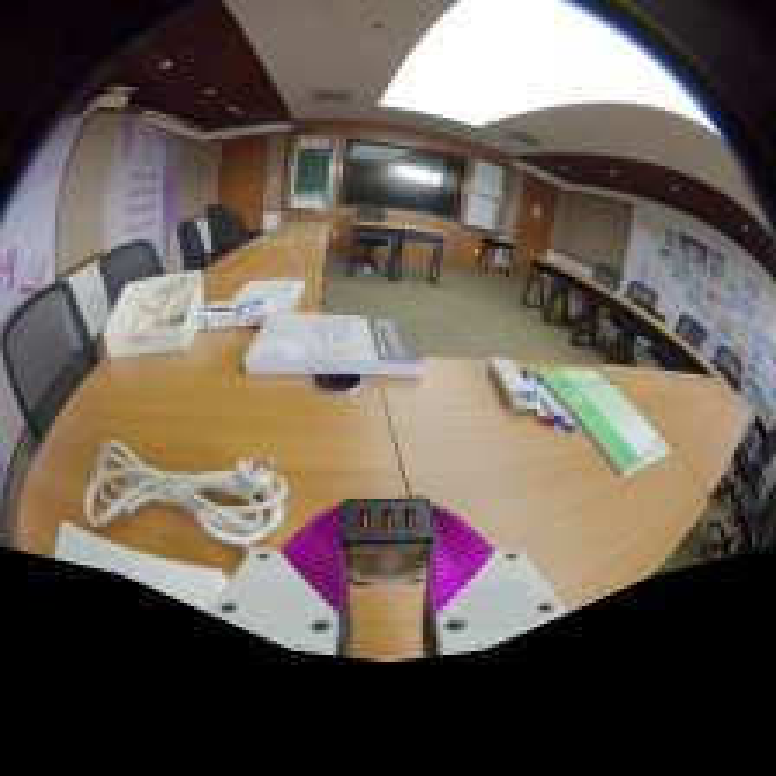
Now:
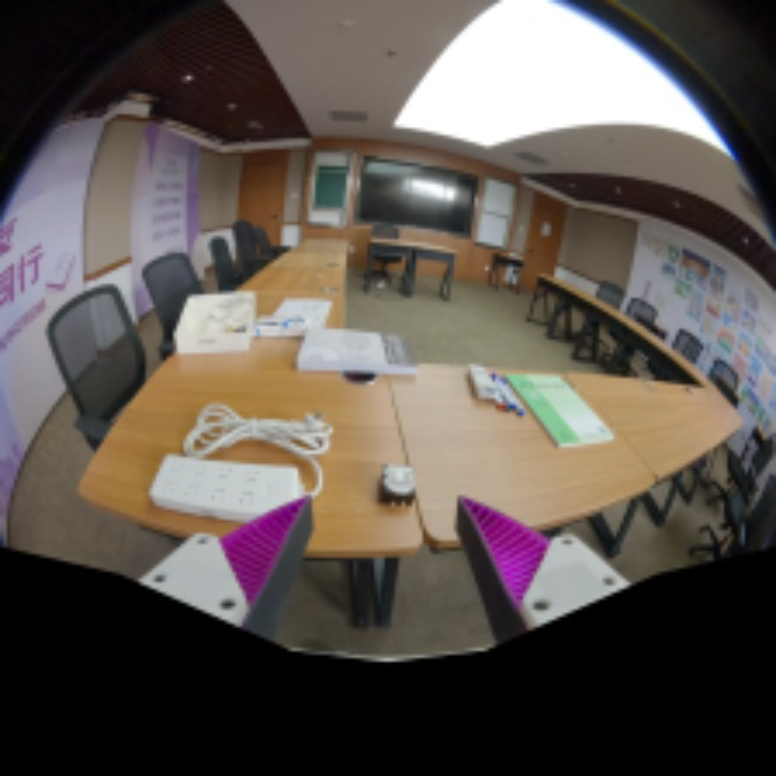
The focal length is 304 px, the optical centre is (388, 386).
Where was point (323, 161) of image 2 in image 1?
[306, 144]
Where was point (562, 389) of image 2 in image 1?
[605, 388]
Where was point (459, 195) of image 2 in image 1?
[445, 178]
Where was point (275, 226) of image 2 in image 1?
[255, 213]
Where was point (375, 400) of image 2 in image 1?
[362, 419]
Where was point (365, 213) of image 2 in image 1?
[349, 197]
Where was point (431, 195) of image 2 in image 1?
[417, 178]
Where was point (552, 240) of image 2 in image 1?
[543, 223]
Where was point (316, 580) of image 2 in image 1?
hidden
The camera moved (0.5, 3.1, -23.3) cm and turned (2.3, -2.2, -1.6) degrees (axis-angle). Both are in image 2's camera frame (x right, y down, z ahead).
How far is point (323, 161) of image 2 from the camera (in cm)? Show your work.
Same point in image 1: (306, 144)
Lens distortion: too large to triangulate
Depth by eye ≈ 425.2 cm
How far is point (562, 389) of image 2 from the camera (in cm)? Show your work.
Same point in image 1: (605, 388)
Lens distortion: too large to triangulate
Depth by eye ≈ 75.8 cm
